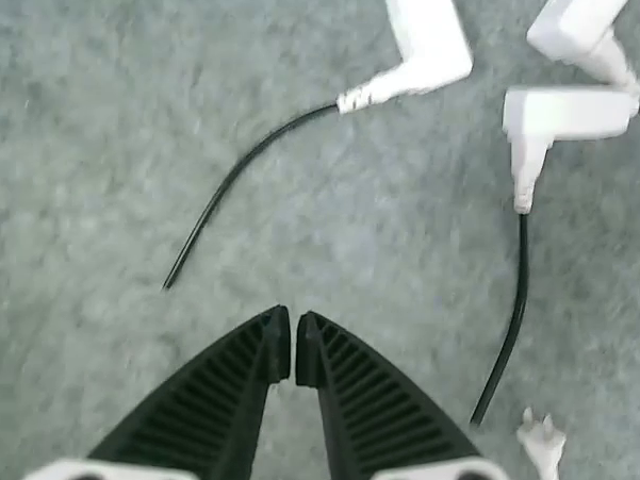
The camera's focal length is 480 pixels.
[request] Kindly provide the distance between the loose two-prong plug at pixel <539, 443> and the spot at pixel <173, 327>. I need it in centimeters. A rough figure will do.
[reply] 21 cm
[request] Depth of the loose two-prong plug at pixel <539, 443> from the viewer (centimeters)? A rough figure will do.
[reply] 27 cm
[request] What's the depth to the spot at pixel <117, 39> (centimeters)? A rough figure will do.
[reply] 22 cm
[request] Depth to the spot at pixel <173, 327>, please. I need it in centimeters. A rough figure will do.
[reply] 25 cm
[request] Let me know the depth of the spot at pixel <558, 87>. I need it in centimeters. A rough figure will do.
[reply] 24 cm
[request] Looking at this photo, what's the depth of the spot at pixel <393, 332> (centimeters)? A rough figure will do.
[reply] 26 cm
